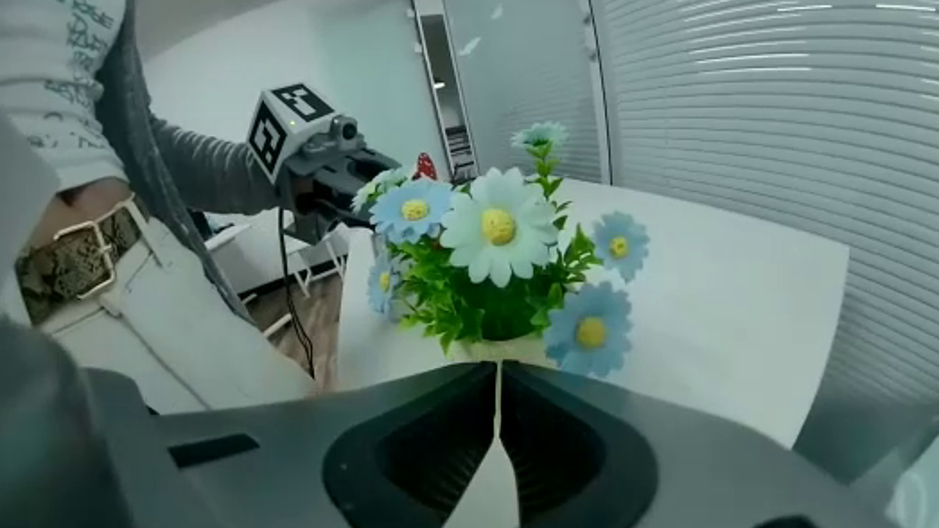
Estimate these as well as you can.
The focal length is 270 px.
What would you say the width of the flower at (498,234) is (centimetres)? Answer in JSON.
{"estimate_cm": 3.6}
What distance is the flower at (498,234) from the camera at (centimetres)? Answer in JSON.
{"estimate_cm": 8.5}
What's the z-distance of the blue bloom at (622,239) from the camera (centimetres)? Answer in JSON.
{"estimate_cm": 13.6}
